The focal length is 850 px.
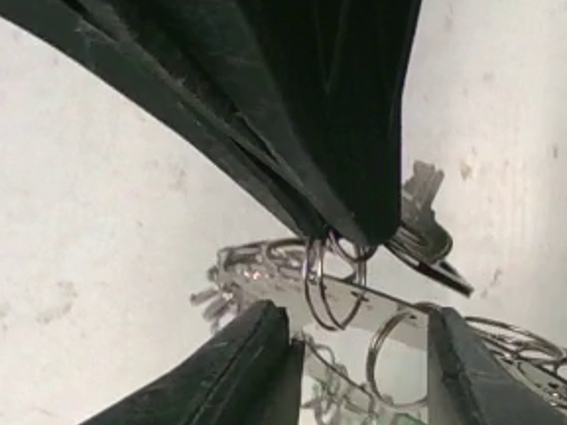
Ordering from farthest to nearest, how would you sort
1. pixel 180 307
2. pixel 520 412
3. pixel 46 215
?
1. pixel 46 215
2. pixel 180 307
3. pixel 520 412

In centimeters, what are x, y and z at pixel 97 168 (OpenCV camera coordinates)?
(-10.2, -2.5, 49.2)

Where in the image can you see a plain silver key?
[422, 189]

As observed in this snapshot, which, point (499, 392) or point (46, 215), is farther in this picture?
point (46, 215)

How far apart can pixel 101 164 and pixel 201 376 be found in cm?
39.7

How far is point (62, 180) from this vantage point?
497 mm

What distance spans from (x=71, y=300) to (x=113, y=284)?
24mm

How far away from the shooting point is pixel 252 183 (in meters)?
0.160

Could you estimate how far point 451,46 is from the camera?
0.439 meters

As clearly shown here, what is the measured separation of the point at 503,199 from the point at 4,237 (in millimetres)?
276

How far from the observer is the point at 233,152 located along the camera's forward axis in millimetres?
151

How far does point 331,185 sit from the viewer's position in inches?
5.77

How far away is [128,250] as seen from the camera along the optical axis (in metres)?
0.452

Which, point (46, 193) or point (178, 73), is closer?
point (178, 73)

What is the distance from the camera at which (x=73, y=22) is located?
4.95 inches

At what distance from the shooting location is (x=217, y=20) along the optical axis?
0.117 m

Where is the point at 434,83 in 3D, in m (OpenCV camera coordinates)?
(0.077, -0.066, 0.430)

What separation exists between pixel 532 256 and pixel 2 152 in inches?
12.73
